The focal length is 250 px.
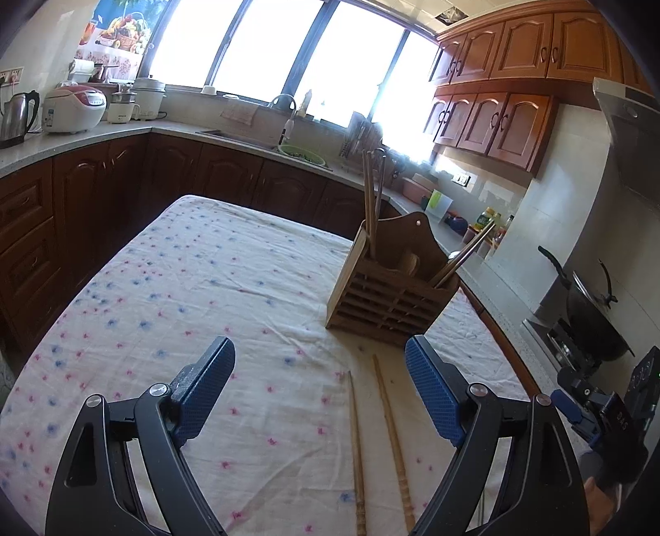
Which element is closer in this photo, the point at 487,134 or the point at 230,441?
the point at 230,441

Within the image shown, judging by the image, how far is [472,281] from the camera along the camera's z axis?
65.0 centimetres

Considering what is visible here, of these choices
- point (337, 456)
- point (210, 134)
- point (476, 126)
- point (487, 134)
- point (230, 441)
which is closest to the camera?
point (230, 441)

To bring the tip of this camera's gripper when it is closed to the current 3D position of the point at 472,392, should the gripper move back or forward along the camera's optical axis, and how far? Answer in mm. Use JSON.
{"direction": "back", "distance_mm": 63}

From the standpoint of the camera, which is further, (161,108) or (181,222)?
(161,108)

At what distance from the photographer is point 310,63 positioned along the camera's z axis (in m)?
1.495

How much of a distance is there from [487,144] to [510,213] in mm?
393

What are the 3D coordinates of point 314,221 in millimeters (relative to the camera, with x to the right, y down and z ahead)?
(-15, -278, 1426)

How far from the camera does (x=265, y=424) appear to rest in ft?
0.651

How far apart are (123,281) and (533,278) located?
3.739 feet

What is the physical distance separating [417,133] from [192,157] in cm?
165.2

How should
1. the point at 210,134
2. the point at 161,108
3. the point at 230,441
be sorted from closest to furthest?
the point at 230,441 < the point at 210,134 < the point at 161,108

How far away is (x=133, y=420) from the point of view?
5.5cm

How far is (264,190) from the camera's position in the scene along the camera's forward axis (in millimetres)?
1308

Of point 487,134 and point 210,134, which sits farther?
point 210,134

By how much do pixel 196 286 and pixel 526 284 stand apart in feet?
3.396

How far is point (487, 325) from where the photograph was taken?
55.7cm

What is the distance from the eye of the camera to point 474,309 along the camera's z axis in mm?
599

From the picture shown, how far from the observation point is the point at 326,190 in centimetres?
133.2

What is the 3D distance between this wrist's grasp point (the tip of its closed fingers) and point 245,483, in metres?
0.146

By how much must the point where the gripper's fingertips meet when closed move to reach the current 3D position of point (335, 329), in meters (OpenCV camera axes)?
(0.026, 0.048, 0.220)

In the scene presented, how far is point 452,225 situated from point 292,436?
1.495 m

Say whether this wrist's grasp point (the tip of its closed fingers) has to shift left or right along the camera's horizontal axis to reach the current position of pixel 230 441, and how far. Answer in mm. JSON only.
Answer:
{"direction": "left", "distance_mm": 73}

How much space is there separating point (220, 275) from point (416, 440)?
341 mm

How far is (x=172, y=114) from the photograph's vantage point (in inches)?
56.30

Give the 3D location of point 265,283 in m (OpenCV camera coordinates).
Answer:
(-0.078, 0.019, 0.381)

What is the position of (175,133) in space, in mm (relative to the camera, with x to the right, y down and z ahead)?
(-770, -743, 1074)
